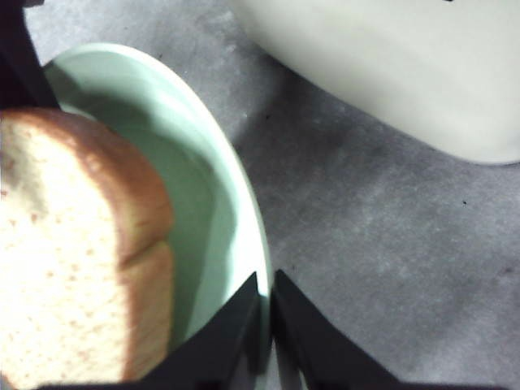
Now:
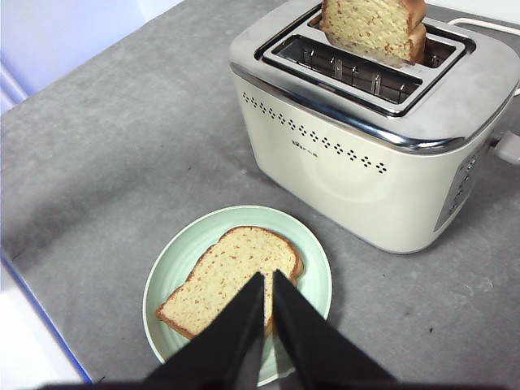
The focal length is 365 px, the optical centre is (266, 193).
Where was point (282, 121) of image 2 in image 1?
out of view
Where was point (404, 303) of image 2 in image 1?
[501, 252]
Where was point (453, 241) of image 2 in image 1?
out of view
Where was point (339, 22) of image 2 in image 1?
out of view
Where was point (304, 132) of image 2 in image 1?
out of view
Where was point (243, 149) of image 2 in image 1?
[230, 12]
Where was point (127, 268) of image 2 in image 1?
hidden
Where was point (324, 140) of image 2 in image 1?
out of view
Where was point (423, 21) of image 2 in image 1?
out of view
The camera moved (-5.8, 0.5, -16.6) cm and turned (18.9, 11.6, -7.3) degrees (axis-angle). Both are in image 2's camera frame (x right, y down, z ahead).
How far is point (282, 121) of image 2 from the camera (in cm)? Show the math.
Same point in image 1: out of view, so can't triangulate
Depth ≈ 35.3 cm
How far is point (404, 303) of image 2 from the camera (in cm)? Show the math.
Same point in image 1: (501, 252)
Lens distortion: small
With the camera's turn undone = (501, 252) rotated by (-18.9, -11.6, 7.3) degrees = (412, 401)
Disparity in y = 401 − 303 = 98 px
Pixels from centre = 401 − 193 = 208 px
Depth = (focal length × move down − pixels from centre × move ahead) / disparity = (365 × 0.5 − 208 × (-16.6)) / 98 = (182.5 − (-3452.8)) / 98 = 3635.3 / 98 = 37.1 cm
